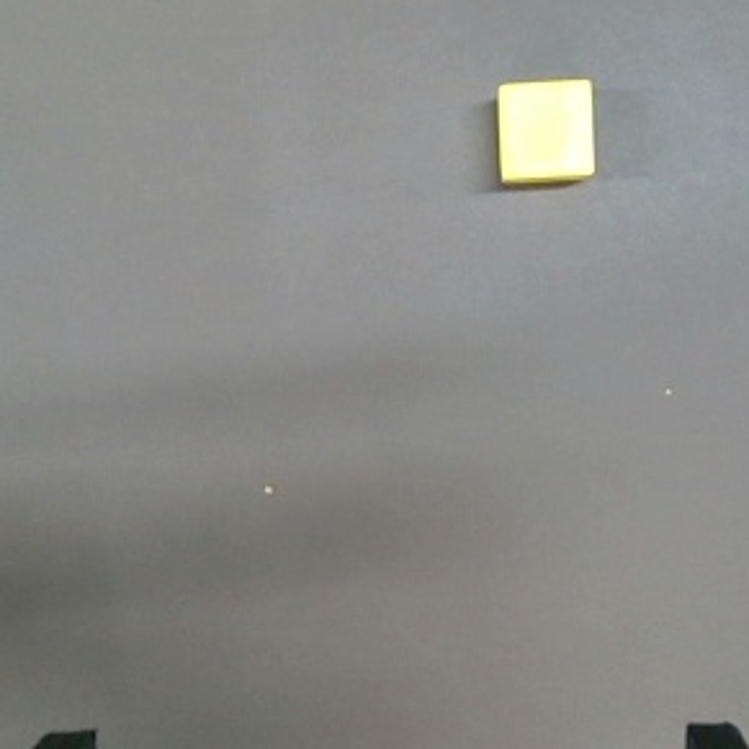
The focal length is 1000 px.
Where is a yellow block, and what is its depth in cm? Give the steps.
Position in the image: (546, 127)
Edges: (543, 84), (548, 181)
Span in pixels = √((548 − 543)² + (181 − 84)²) = 97 px
Real span ≈ 5.0 cm
Depth = focal length × real span / span in pixels = 1000 × 5.0 / 97 = 51.5 cm
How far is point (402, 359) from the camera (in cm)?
57.9
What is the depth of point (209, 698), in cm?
61.4
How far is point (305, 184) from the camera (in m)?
0.567
